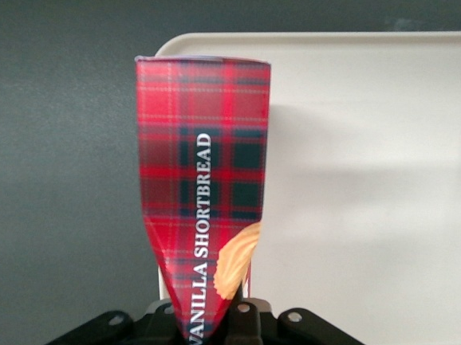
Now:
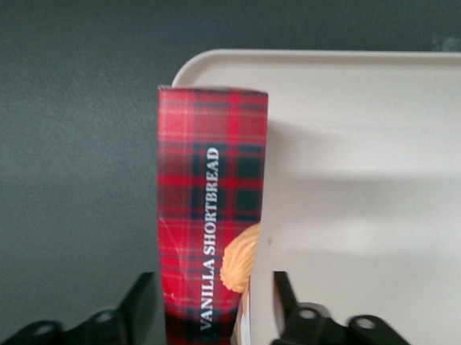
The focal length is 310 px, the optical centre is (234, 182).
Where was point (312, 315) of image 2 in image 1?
on the gripper
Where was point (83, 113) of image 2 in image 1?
[70, 95]
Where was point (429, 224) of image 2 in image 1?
[386, 187]
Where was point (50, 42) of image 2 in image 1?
[36, 29]
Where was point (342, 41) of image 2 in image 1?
[304, 22]
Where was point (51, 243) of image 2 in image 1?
[46, 215]
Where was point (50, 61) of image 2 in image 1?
[37, 47]
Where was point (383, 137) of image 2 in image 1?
[343, 110]
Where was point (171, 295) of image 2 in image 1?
moved
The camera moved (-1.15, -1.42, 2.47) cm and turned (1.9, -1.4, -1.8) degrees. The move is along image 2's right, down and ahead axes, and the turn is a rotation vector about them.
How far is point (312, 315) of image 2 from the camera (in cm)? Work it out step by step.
In image 1: it moves with the camera, so can't triangulate
Depth ≈ 11.0 cm
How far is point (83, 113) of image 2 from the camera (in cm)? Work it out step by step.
In image 1: (70, 95)
Lens distortion: small
Corrected for the turn = (70, 95) rotated by (-1.9, 1.4, 1.8) degrees = (84, 102)
Shift in y = 102 − 113 = -11 px
Pixels from centre = 102 − 182 = -80 px
Depth = (focal length × move down − pixels from centre × move ahead) ÷ shift = (310 × (-1.42) − (-80) × 2.47) ÷ (-11) = (-440.2 − (-197.6)) ÷ (-11) = -242.6 ÷ (-11) = 22.1 cm
